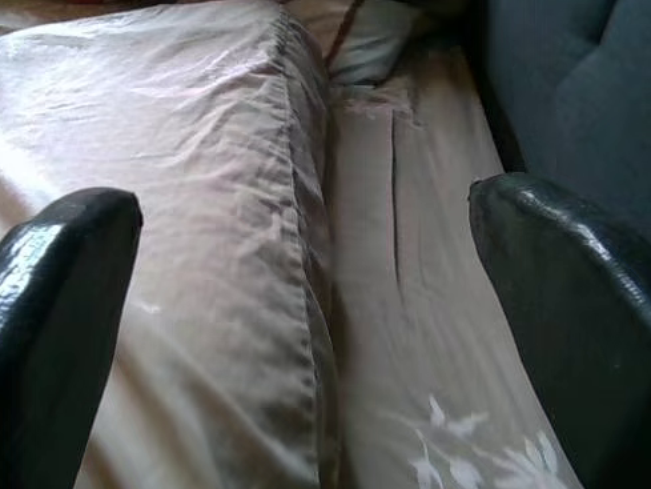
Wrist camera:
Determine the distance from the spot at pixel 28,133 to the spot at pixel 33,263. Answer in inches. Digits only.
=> 16.9
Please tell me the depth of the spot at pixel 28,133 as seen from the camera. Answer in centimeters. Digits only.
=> 42.5
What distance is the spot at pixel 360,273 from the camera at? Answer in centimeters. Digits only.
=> 46.5
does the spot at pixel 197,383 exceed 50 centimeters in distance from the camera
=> No
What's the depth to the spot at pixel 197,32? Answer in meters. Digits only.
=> 0.547
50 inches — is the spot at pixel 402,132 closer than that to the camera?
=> Yes
